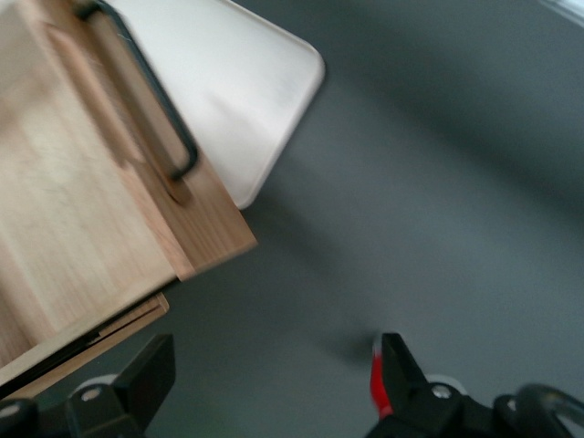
Input: From the camera, how far is the point at [371, 166], in cm?
Output: 50.7 centimeters.
Input: I'm trying to tell which is farther from the camera, the point at [307, 386] or the point at [565, 177].
Output: The point at [307, 386].
Input: depth from camera for the point at [445, 315]
In cm, please.
Output: 51.3 centimeters.
Input: Where along the depth axis is the point at [304, 219], counting from the camera, in cm?
Output: 54.0 centimeters.
Input: Tell me by how much the point at [385, 131] is farther from the camera than the point at [114, 197]. In cm, please.
Output: 12.7 centimeters.
Input: what's the real distance the point at [307, 386] to the point at [304, 219]
In cm, please.
Output: 27.9 centimeters.
Input: Please give distance of the point at [565, 177] from the point at [371, 166]. In cm, please.
Output: 24.9 centimeters.
